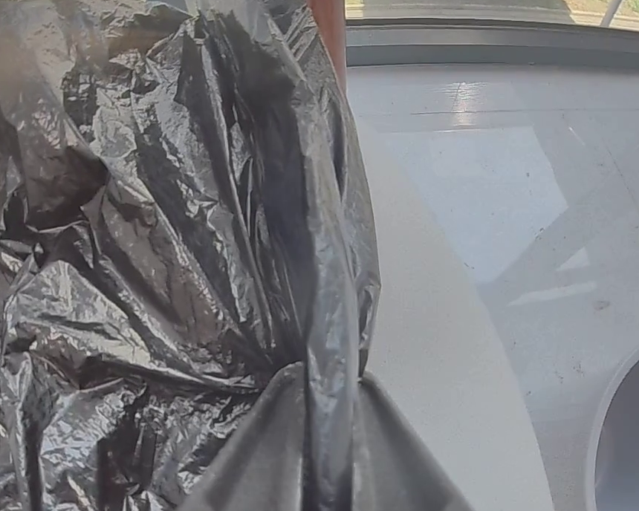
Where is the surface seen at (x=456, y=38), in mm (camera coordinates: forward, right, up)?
(686, 288, 435)

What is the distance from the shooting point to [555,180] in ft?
2.045

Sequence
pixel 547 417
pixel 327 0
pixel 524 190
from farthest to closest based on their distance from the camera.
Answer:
pixel 524 190
pixel 547 417
pixel 327 0

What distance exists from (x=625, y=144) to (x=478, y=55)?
14.41 inches

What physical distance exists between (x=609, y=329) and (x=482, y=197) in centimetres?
29.6

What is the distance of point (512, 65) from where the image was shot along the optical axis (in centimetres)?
72.8

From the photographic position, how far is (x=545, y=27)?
707mm

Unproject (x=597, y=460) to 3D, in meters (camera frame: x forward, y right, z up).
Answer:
(0.245, 0.206, -0.164)

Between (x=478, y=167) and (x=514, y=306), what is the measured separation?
24.7cm

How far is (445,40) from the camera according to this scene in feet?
2.249

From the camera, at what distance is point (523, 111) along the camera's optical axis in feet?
2.245

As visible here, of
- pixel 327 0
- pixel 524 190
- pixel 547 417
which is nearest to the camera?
pixel 327 0

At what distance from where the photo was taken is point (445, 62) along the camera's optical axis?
2.364ft

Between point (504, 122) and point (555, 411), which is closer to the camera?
point (555, 411)

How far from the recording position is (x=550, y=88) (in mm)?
709

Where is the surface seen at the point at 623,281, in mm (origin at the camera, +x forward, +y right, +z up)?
(550, 502, -63)

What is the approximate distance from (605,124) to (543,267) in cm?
39.6

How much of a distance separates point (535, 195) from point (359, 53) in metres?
0.428

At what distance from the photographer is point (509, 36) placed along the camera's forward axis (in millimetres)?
693

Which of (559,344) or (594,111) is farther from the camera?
(594,111)

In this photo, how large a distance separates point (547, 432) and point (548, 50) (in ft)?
2.431

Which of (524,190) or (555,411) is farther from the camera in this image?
(524,190)

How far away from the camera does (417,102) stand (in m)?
0.692
